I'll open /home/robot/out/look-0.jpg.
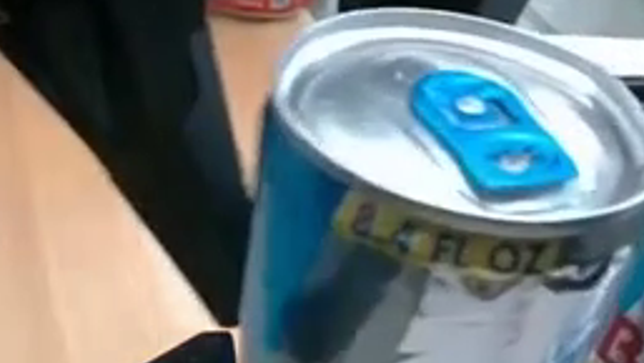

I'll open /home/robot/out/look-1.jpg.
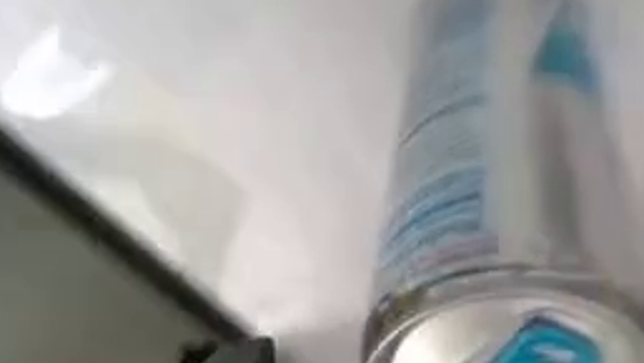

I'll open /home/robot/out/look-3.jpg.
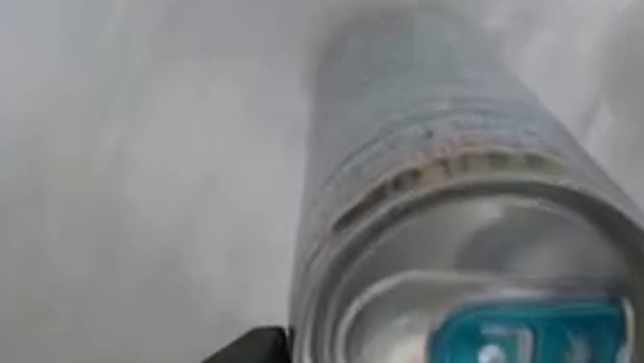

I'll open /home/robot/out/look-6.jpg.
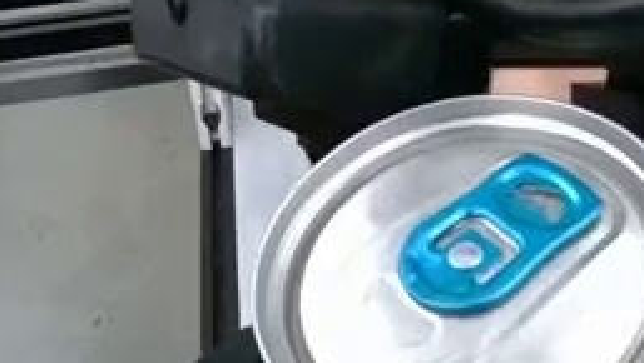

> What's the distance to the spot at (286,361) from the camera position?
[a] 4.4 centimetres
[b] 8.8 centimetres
b
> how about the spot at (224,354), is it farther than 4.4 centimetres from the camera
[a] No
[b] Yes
b
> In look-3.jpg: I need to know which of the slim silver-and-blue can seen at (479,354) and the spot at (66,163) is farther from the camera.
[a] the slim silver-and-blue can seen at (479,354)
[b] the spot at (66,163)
b
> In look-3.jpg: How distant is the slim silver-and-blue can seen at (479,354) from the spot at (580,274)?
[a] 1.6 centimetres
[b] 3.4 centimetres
a
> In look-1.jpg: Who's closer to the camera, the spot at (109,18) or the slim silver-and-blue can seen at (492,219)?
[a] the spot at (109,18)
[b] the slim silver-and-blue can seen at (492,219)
b
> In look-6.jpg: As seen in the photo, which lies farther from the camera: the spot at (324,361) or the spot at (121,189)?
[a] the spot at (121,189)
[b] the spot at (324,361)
a
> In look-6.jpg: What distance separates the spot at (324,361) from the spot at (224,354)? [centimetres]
1.4 centimetres
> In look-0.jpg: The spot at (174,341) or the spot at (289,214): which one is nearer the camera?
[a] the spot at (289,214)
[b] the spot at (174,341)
a
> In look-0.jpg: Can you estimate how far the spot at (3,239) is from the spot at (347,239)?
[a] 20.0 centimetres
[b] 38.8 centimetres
a
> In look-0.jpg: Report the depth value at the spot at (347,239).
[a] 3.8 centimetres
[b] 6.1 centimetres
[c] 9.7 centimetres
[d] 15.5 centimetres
c
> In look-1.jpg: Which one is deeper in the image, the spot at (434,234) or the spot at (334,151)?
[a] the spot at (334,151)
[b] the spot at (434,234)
a
